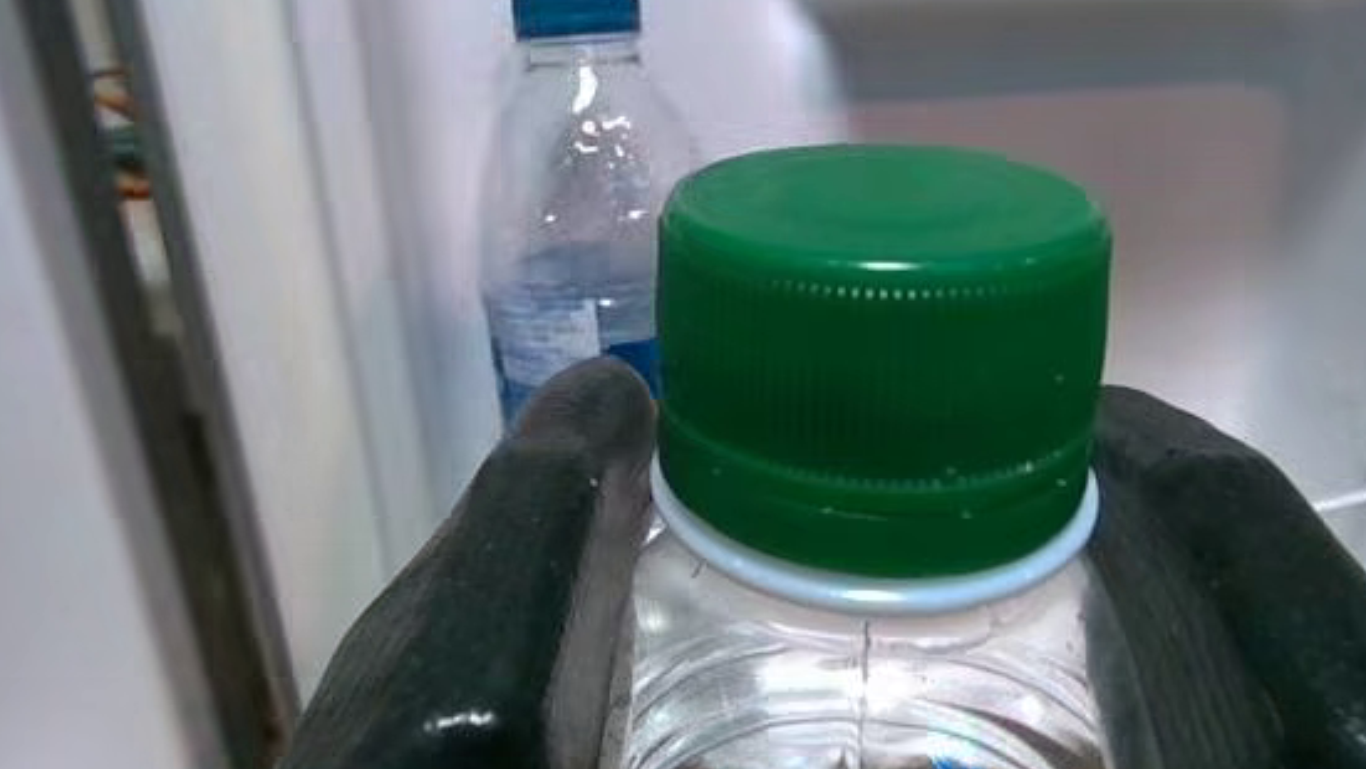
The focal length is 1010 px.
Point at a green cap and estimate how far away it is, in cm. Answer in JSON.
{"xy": [881, 313], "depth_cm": 5.9}
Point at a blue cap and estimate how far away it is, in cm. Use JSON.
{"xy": [596, 8], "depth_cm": 25.4}
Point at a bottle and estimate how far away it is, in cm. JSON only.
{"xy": [920, 442], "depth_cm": 6.2}
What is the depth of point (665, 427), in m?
0.075
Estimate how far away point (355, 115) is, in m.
0.251
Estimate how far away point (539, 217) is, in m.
0.264
